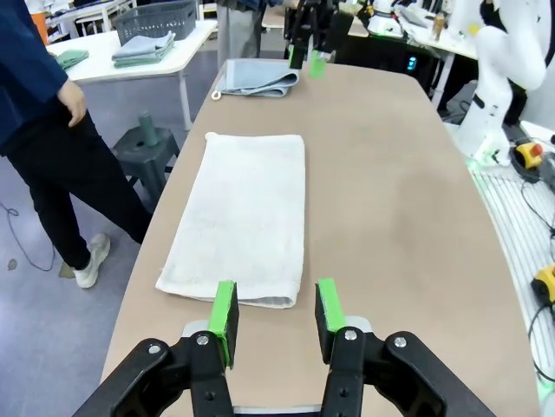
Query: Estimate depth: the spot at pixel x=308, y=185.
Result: About 53.4 cm.
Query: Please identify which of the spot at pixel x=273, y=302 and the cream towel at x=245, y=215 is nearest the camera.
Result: The spot at pixel x=273, y=302.
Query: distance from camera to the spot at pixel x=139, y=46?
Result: About 88.1 cm.
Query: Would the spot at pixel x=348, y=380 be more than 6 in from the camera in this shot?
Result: Nope.
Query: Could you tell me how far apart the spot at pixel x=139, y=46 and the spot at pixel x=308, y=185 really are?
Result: About 80.2 cm.
